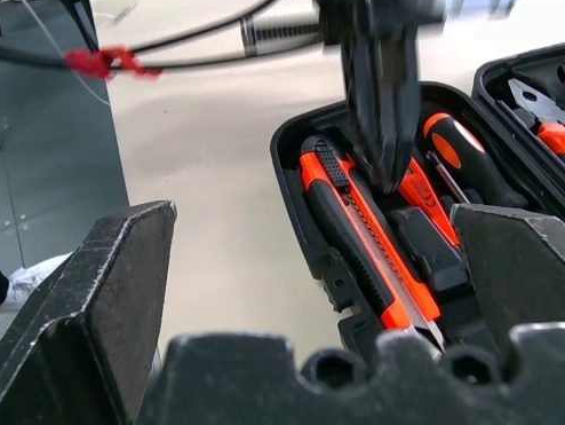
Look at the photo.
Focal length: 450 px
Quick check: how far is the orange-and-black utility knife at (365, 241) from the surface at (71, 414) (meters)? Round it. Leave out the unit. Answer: 0.19
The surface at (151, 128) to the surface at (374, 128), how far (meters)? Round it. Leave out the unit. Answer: 0.18
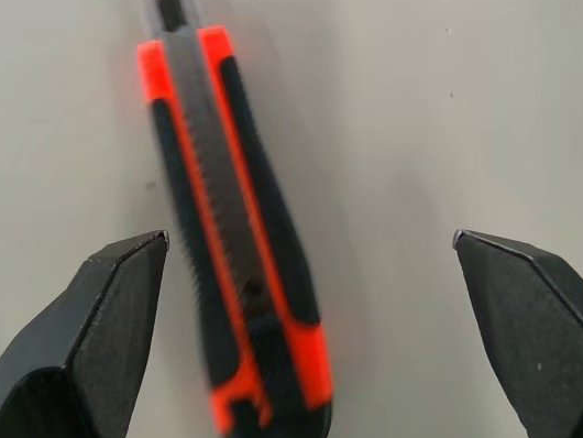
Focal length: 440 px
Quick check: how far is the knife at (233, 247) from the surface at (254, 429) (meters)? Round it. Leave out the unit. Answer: 0.05
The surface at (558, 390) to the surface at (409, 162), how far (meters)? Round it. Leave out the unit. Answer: 0.08
